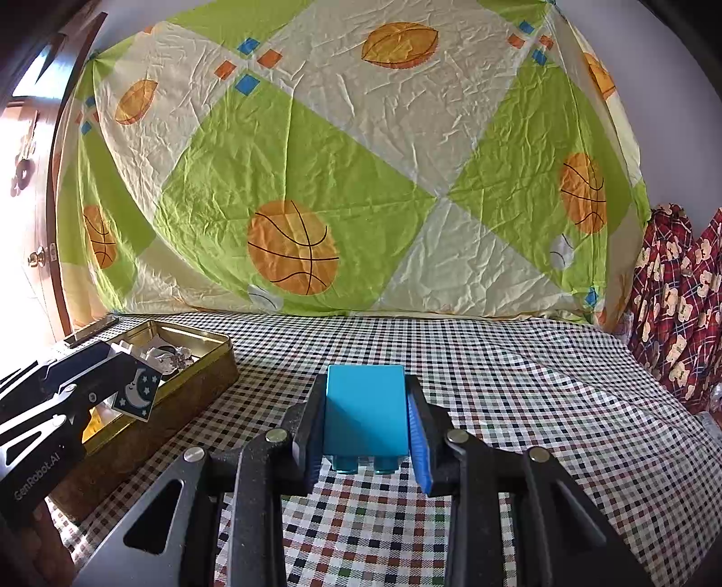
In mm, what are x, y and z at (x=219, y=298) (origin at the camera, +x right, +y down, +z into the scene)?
(-285, -24, 492)

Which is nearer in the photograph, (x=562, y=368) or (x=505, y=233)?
(x=562, y=368)

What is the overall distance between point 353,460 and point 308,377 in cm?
23.3

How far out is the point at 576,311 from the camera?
1.427 feet

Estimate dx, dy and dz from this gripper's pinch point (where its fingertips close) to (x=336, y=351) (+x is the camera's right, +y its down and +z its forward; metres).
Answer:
(-0.040, 0.018, 0.250)

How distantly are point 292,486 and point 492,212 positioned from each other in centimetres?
45.8

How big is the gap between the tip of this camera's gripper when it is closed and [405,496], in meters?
0.107

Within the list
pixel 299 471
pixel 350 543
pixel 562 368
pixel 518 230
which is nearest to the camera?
pixel 299 471

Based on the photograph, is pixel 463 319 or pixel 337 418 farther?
pixel 463 319

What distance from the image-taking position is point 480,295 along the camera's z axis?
44.6cm

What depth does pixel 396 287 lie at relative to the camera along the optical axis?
0.450 meters

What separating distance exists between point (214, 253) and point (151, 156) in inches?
10.30

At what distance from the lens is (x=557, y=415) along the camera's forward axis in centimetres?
22.6

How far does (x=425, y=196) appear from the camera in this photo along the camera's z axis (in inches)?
15.66

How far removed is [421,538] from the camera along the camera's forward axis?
0.130 m

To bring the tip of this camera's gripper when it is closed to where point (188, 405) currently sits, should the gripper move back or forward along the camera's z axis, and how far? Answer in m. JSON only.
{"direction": "forward", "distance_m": 0.096}

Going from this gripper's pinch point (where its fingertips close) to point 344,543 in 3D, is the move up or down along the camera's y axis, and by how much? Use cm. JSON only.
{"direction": "down", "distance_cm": 10.9}

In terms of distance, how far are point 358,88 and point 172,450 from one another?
1.751 feet

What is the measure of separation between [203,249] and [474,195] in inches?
18.82

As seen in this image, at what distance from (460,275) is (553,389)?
0.238 m

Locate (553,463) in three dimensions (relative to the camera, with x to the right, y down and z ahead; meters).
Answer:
(0.055, 0.044, 0.057)

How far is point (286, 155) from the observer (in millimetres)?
378

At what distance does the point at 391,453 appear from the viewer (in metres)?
0.090

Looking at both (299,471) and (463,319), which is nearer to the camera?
(299,471)

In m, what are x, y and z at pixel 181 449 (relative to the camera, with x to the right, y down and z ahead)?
(-0.164, 0.125, 0.187)

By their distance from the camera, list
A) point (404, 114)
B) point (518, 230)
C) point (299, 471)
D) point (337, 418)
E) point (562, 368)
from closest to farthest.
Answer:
point (299, 471) → point (337, 418) → point (562, 368) → point (404, 114) → point (518, 230)

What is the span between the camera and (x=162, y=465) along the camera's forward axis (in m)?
0.163
